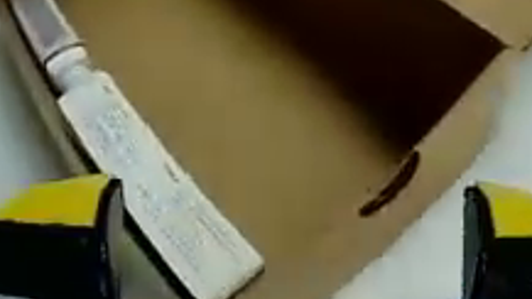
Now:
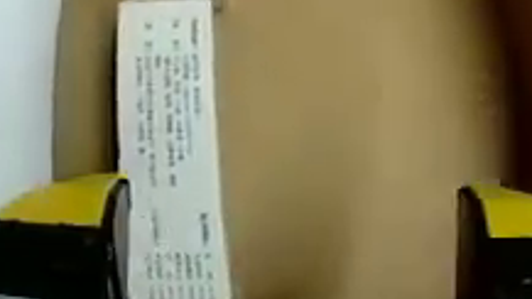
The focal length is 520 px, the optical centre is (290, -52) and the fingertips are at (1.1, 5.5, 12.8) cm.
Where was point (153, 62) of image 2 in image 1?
[91, 113]
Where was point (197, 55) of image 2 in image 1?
[114, 98]
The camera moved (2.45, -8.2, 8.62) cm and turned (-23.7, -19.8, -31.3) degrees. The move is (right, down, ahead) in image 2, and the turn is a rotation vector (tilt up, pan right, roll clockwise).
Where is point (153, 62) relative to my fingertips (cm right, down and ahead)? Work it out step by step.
Match in image 1: (91, 113)
Lens distortion: noticeable, but triangulation still works here
Corrected for the turn = (91, 113) rotated by (23.7, 19.8, 31.3) degrees = (280, -173)
Disparity in y = -173 - 62 = -235 px
Pixels from centre = -173 - (-52) = -121 px
Depth = (focal length * move down - pixels from centre * move ahead) / disparity = (520 * (-8.2) - (-121) * 8.62) / (-235) = (-4264 - (-1043.02)) / (-235) = -3220.98 / (-235) = 13.7 cm
Right of the camera ≈ -3.8 cm
Down from the camera ≈ 3.1 cm
Offset = (right, down, depth) - fingertips = (-3.8, 3.1, 13.7) - (1.1, 5.5, 12.8) = (-4.9, -2.4, 0.9) cm
If I closed now, would that point be between the fingertips? no
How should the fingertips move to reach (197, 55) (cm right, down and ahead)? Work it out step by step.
Match in image 1: (114, 98)
Lens distortion: noticeable, but triangulation still works here
Corrected for the turn = (114, 98) rotated by (23.7, 19.8, 31.3) degrees = (303, -174)
Disparity in y = -174 - 55 = -229 px
Pixels from centre = -174 - (-52) = -122 px
Depth = (focal length * move down - pixels from centre * move ahead) / disparity = (520 * (-8.2) - (-122) * 8.62) / (-229) = (-4264 - (-1051.64)) / (-229) = -3212.36 / (-229) = 14.0 cm
Right of the camera ≈ -2.6 cm
Down from the camera ≈ 3.0 cm
Offset = (right, down, depth) - fingertips = (-2.6, 3.0, 14.0) - (1.1, 5.5, 12.8) = (-3.7, -2.5, 1.2) cm
If I closed now, would that point be between the fingertips? no
